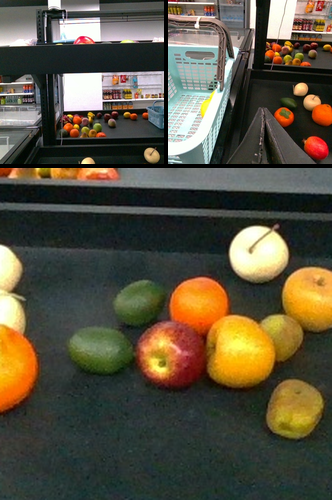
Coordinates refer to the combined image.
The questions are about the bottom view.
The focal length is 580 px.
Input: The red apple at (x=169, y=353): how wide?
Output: Something like 0.080 metres.
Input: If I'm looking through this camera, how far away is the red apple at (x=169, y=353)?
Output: 0.669 metres, roughly.
